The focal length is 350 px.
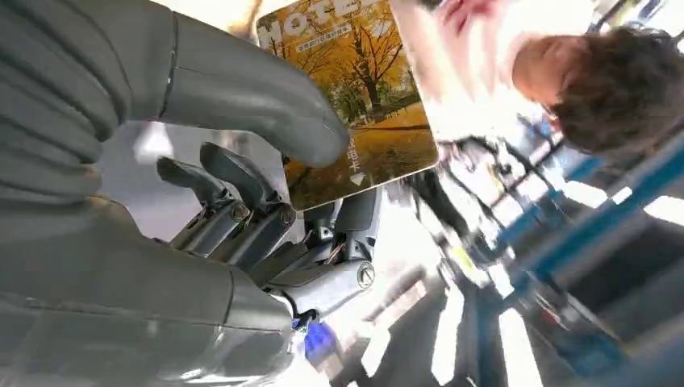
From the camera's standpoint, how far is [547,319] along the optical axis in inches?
79.33

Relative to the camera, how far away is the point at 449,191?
209.5cm

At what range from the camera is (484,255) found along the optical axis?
81.24 inches

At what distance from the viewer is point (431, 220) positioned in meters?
1.97

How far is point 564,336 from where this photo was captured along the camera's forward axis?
6.350 ft

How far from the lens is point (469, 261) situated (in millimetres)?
2079

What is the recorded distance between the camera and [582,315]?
1.89 meters

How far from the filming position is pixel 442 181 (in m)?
2.12

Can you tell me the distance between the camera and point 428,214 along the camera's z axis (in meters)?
1.98
